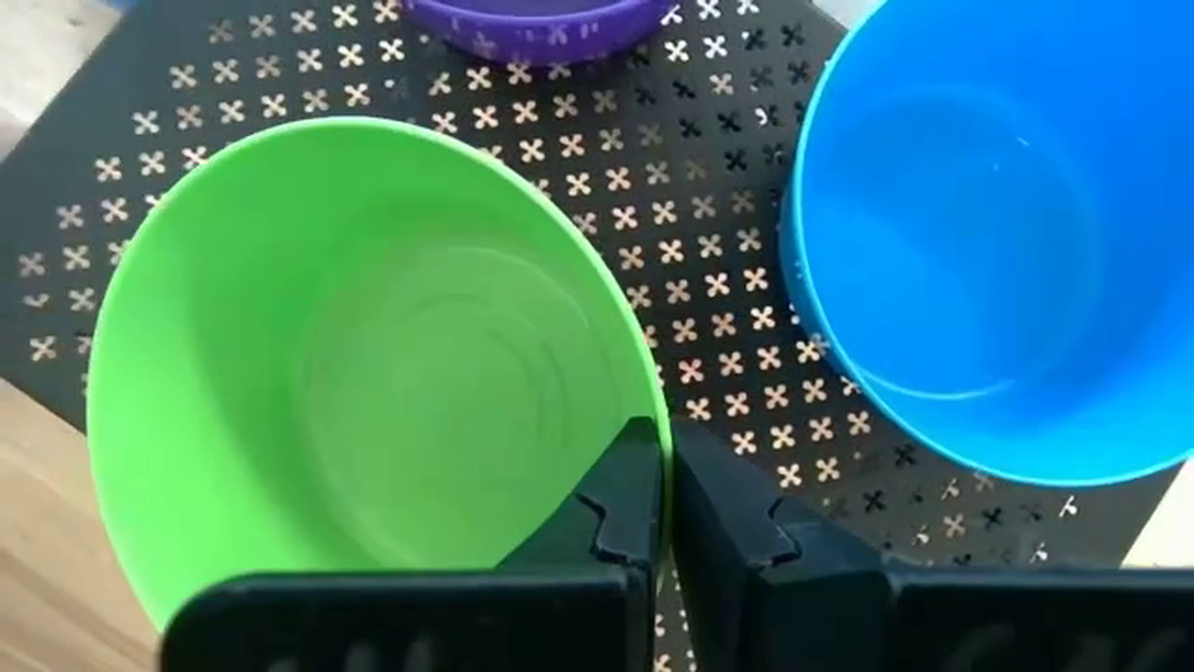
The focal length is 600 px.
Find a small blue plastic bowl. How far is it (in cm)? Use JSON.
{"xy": [989, 223], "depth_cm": 17.9}
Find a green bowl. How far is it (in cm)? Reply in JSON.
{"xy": [375, 366], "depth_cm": 13.8}
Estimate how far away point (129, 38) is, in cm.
16.4
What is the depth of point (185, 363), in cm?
11.1
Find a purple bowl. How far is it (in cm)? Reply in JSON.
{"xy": [515, 30], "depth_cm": 13.6}
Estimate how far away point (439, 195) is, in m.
0.111
